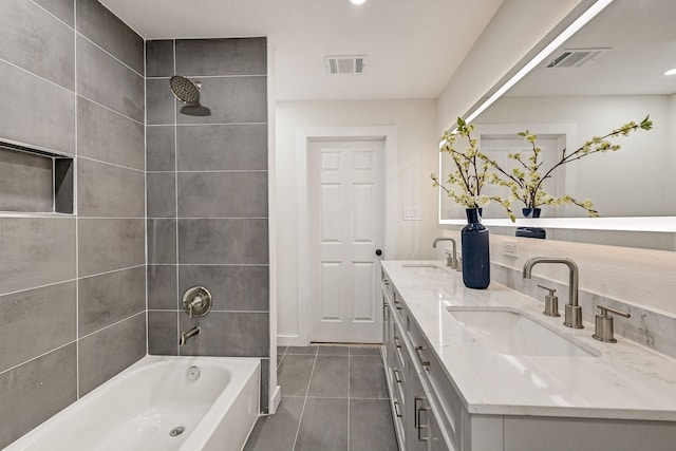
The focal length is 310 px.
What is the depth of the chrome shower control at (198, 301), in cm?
204.5
